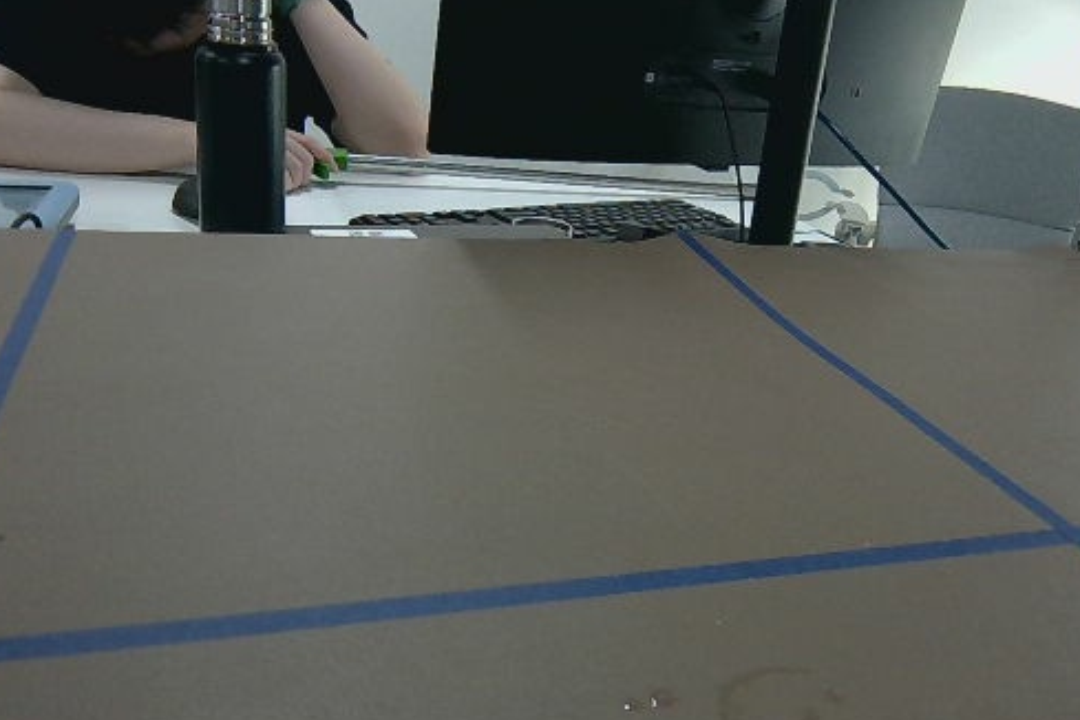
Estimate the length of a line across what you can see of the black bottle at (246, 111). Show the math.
Real span ≈ 6.7 cm
Edge pixels: (197, 111), (283, 111)
Apparent span = 283 - 197 = 86 px
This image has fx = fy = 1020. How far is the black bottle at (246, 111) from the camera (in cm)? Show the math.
Depth = focal length · real span / apparent span = 1020 · 6.7 / 86 = 79.5 cm
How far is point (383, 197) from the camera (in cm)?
111.9
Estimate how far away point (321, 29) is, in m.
1.220
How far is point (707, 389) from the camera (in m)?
0.497
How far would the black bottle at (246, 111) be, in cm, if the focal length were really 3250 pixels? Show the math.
Depth = focal length · real span / apparent span = 3250 · 6.7 / 86 = 253.2 cm
